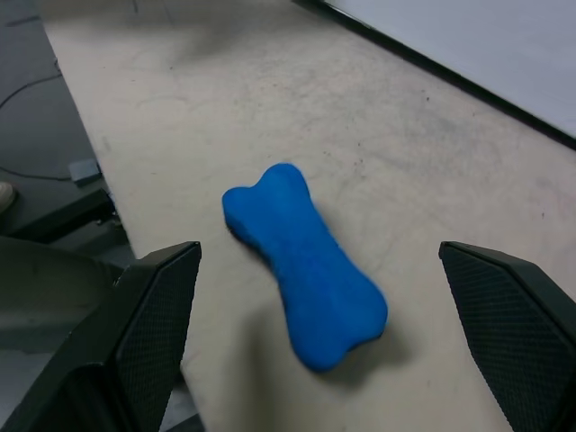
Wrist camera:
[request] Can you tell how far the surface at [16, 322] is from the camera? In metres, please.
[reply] ~0.289 metres.
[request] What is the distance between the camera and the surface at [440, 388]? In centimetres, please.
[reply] ~11.9 centimetres.
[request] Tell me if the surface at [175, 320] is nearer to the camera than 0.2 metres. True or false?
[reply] True.
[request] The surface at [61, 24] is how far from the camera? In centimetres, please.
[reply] ~22.5 centimetres.
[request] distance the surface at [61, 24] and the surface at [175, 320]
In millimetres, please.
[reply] ~236 millimetres.
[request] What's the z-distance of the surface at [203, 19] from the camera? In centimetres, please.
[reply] ~23.0 centimetres.
